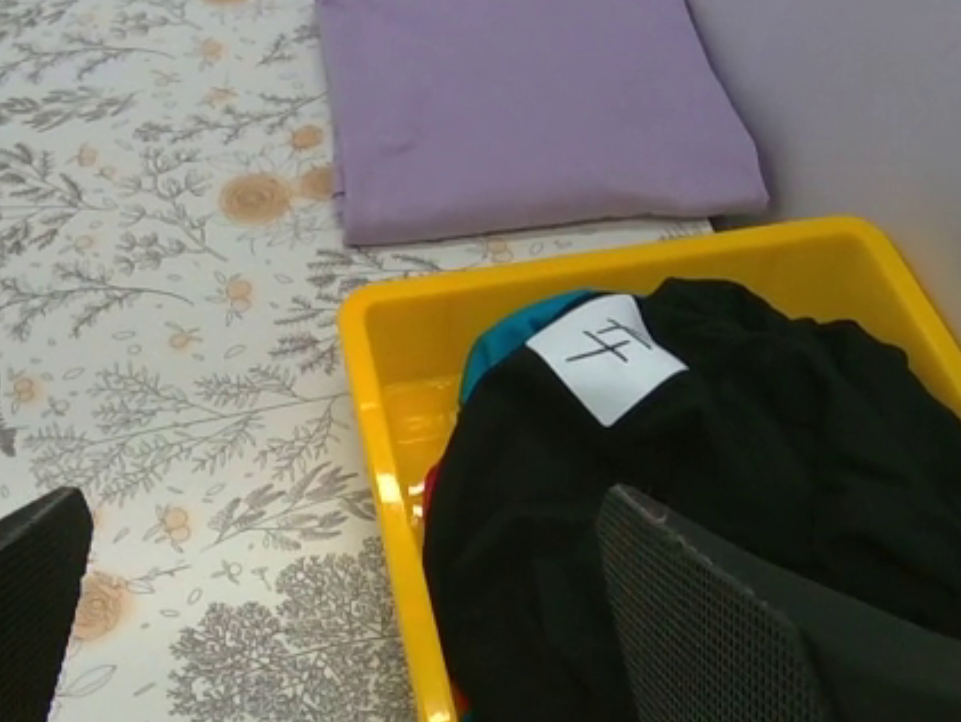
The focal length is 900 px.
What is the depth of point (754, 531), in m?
0.302
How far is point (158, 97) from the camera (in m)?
0.551
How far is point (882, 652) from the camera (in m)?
0.080
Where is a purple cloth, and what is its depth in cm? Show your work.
Location: (535, 94)
Opposite edges: (331, 108), (713, 74)
Apparent span = sqrt((713 - 331)^2 + (108 - 74)^2) = 384 px
True span: about 22.4 cm
Distance from the camera = focal length * true span / apparent span = 900 * 22.4 / 384 = 52.5 cm
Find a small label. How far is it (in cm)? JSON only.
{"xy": [601, 348], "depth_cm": 32.1}
